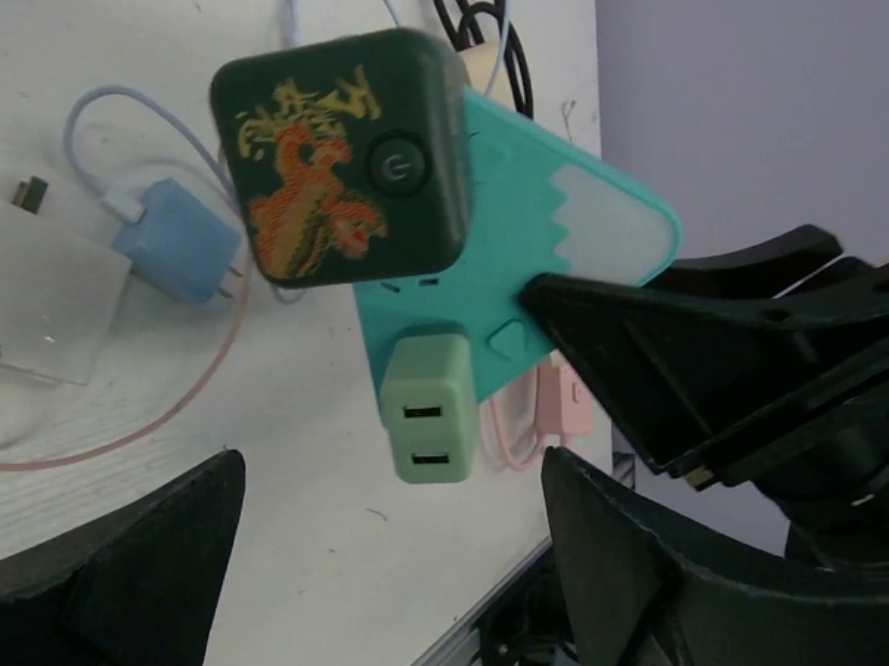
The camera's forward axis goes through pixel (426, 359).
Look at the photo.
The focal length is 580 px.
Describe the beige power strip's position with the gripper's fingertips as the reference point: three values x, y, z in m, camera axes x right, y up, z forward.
(0.044, 0.231, 0.244)
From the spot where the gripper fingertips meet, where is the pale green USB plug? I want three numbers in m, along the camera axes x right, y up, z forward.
(0.009, 0.015, 0.025)
